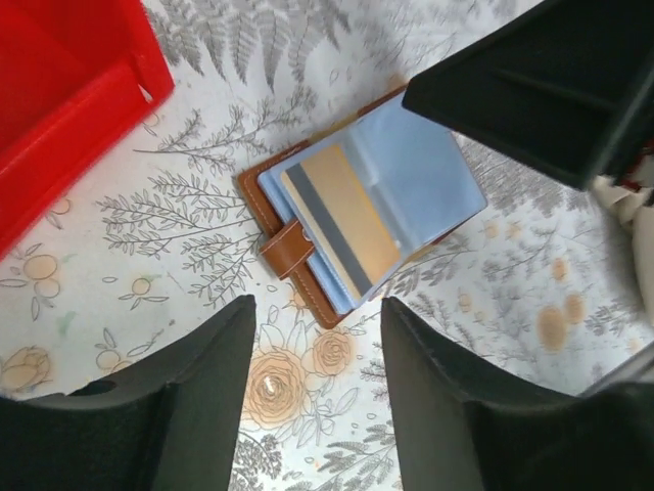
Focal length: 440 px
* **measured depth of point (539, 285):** 0.373 m
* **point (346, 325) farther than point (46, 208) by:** 0.097 m
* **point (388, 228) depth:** 0.282 m
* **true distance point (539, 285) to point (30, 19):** 0.388 m
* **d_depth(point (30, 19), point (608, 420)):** 0.169 m
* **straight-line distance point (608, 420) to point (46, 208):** 0.193 m
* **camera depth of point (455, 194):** 0.292 m
